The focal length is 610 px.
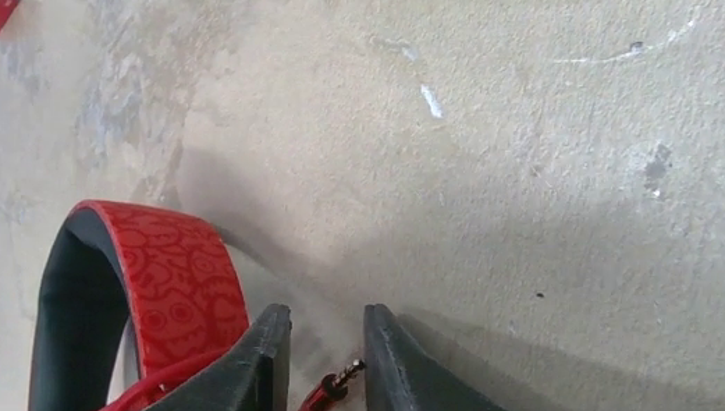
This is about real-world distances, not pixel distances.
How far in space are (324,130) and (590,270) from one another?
0.274ft

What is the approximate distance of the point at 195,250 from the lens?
0.539 ft

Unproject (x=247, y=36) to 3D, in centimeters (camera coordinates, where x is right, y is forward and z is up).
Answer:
(-3.8, 19.9, 5.4)

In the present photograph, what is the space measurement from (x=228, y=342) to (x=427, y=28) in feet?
0.294

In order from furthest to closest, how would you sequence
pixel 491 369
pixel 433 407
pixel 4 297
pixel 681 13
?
1. pixel 4 297
2. pixel 491 369
3. pixel 681 13
4. pixel 433 407

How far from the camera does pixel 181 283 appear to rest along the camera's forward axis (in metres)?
0.151

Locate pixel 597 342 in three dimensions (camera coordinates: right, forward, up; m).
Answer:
(0.044, 0.114, -0.026)

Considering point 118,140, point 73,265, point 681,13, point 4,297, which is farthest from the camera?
point 4,297

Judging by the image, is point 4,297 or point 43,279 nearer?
point 43,279

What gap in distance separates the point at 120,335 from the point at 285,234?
11.6 centimetres

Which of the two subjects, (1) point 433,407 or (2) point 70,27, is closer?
(1) point 433,407

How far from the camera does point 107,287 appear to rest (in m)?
0.234

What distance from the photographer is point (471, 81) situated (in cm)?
13.7

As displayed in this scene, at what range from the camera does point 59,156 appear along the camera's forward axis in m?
0.327

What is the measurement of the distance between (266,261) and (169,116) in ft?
0.276

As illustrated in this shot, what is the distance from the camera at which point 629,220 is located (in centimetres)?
11.1

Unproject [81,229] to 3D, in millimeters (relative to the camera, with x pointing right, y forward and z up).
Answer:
(-89, 187, -8)

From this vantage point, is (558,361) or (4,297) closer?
(558,361)

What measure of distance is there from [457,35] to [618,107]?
0.137 feet

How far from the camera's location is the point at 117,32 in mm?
273

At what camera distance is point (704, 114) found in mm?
103

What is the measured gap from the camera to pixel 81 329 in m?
0.237

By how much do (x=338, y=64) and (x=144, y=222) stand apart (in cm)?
7.0
